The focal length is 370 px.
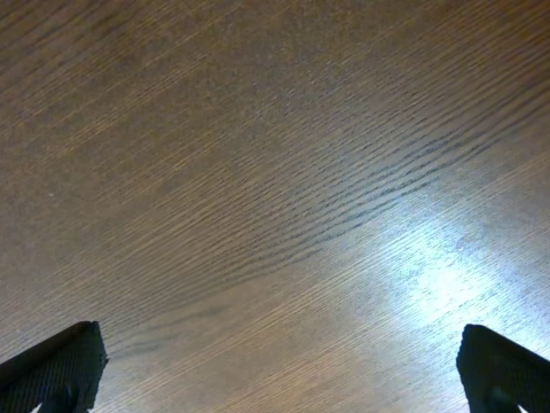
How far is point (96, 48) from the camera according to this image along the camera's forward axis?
0.19 metres

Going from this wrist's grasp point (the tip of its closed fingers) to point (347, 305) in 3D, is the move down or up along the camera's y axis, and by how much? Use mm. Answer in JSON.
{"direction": "down", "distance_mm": 36}

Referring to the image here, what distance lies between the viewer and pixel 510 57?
0.718 feet

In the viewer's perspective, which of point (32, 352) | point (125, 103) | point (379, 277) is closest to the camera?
point (32, 352)

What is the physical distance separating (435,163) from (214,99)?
143mm

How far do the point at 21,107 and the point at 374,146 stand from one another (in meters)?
0.20

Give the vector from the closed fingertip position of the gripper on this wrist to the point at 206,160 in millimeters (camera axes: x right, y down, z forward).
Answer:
(-40, -62, 123)

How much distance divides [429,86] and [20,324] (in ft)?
0.97

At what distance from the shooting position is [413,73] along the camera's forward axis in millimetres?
216

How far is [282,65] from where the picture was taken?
206 millimetres

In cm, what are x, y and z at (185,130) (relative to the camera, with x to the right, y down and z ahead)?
(-5.1, -4.3, 21.1)

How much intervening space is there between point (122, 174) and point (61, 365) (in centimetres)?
15.3

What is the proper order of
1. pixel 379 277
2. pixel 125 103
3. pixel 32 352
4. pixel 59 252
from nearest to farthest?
1. pixel 32 352
2. pixel 125 103
3. pixel 59 252
4. pixel 379 277

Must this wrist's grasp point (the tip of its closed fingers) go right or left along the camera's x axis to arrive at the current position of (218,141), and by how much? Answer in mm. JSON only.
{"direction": "left", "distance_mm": 33}

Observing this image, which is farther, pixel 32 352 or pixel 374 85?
pixel 374 85

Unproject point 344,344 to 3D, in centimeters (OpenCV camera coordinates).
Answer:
(5.1, 10.2, 27.3)

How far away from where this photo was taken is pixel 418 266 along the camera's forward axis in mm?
259

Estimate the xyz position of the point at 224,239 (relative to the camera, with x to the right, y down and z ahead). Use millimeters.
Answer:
(-32, 21, 235)

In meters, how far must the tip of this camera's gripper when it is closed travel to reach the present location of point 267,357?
0.19

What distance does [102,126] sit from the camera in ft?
0.67

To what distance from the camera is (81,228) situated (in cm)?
22.3

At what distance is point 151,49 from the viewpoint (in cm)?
19.6

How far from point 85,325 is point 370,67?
192 millimetres

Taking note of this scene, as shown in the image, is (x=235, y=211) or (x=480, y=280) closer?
(x=235, y=211)

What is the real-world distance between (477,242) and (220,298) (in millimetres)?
182

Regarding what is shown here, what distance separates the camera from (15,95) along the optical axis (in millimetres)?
196
